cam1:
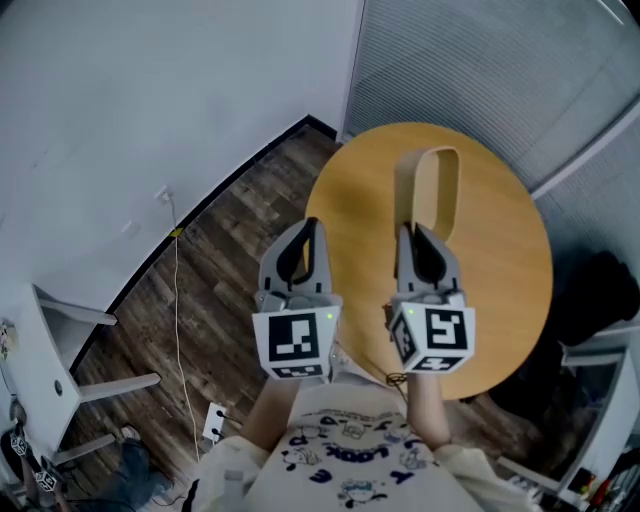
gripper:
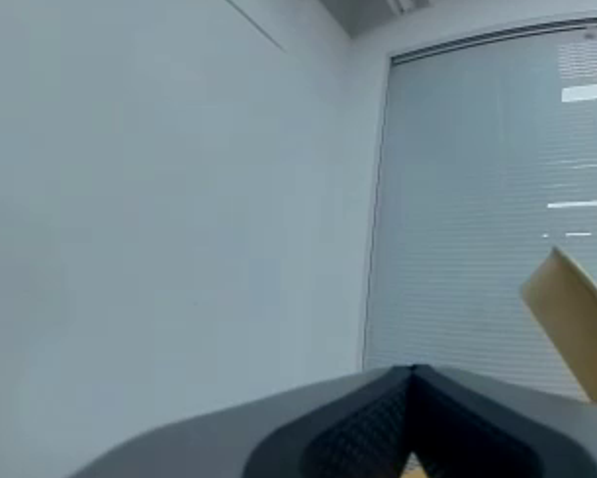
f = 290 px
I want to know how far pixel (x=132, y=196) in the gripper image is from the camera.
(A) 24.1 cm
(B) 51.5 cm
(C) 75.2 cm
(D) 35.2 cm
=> (C) 75.2 cm
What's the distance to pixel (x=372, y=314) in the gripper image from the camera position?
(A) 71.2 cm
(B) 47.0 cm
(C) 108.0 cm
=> (C) 108.0 cm
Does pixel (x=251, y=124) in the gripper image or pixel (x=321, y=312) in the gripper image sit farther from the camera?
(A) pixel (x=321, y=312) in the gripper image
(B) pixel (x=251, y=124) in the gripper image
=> (A) pixel (x=321, y=312) in the gripper image
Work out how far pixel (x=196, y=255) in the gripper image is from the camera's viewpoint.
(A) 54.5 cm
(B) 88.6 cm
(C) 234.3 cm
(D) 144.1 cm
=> (B) 88.6 cm
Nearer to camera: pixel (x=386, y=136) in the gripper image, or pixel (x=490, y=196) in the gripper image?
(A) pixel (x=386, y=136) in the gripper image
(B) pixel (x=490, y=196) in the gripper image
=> (B) pixel (x=490, y=196) in the gripper image
